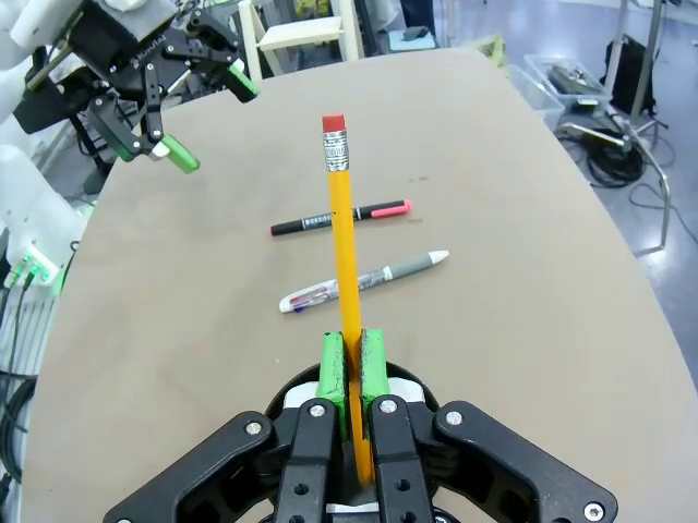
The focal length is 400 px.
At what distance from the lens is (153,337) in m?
0.32

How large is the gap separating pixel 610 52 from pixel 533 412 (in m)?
2.33

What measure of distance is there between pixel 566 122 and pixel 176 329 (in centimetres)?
198.8

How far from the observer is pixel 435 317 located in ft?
0.95

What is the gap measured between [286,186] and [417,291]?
188 mm

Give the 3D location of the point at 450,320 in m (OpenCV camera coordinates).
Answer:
(0.075, 0.039, 0.287)

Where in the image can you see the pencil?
[341, 207]

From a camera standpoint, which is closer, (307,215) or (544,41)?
(307,215)

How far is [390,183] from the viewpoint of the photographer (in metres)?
0.39

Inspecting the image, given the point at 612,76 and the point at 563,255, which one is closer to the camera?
the point at 563,255

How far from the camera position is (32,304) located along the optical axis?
0.55 m

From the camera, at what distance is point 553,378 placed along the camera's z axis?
0.25 metres

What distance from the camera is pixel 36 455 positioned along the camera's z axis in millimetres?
253

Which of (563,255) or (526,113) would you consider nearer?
(563,255)

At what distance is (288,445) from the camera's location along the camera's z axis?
0.09m

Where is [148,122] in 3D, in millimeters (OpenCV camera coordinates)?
(-151, -110, 256)

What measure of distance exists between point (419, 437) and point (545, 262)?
0.863 ft

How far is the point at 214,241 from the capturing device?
0.37 metres
